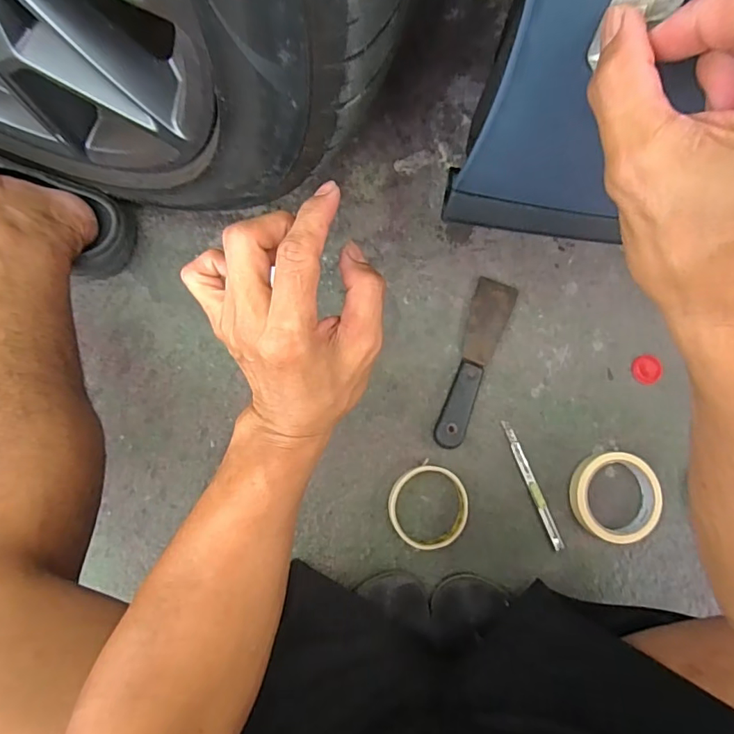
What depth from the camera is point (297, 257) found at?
0.230m

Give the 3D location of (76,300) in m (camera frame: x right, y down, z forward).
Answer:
(-0.309, -0.071, 0.515)

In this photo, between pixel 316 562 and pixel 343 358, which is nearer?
pixel 343 358

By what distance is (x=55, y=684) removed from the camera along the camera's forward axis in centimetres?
28.4

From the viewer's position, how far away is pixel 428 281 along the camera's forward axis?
0.558 m

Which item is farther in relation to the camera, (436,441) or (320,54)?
(436,441)

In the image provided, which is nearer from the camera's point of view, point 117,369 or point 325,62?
point 325,62

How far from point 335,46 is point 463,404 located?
37.7 centimetres

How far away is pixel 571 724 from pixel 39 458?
0.434 metres

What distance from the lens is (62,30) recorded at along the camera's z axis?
30.6cm

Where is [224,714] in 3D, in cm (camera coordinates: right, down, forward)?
(-7.5, 18.5, 25.7)

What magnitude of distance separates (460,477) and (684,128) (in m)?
0.416

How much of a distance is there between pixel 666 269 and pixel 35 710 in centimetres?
39.2

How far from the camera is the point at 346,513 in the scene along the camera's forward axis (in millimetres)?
519

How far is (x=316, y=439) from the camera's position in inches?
11.37

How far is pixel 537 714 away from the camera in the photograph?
0.366 m

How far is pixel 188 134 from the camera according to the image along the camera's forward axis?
341mm

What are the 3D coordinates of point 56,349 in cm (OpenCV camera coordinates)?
(-26.0, -1.4, 40.6)

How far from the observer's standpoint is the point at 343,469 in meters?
0.522

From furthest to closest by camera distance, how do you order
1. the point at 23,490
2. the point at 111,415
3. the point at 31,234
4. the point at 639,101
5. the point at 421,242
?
1. the point at 421,242
2. the point at 111,415
3. the point at 31,234
4. the point at 23,490
5. the point at 639,101

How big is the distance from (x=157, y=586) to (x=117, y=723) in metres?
0.060

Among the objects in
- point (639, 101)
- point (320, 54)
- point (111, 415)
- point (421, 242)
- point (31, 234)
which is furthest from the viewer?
point (421, 242)

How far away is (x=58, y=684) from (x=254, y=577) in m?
0.139
